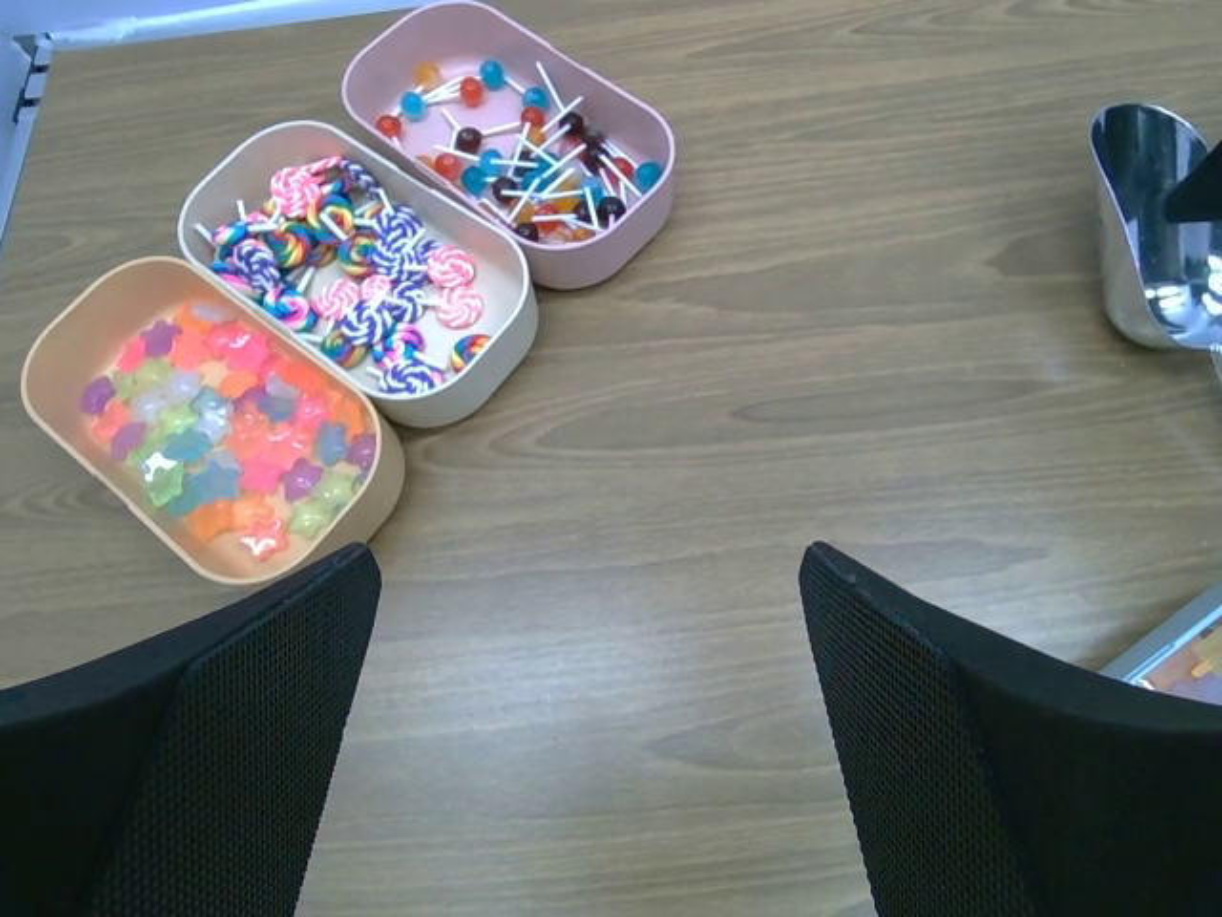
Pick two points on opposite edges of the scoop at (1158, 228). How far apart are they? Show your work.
Actual size ≈ 10.8 cm
Edge pixels: (1148, 106), (1169, 347)
Size in the image = sqrt((1169 - 1148)^2 + (347 - 106)^2) = 242 px
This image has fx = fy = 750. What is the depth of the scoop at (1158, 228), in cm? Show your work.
Distance = focal length * actual size / size in the image = 750 * 10.8 / 242 = 33.5 cm
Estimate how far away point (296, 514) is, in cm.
35.4
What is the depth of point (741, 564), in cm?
33.7
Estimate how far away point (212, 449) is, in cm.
36.6
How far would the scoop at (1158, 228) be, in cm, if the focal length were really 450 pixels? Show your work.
Distance = focal length * actual size / size in the image = 450 * 10.8 / 242 = 20.1 cm
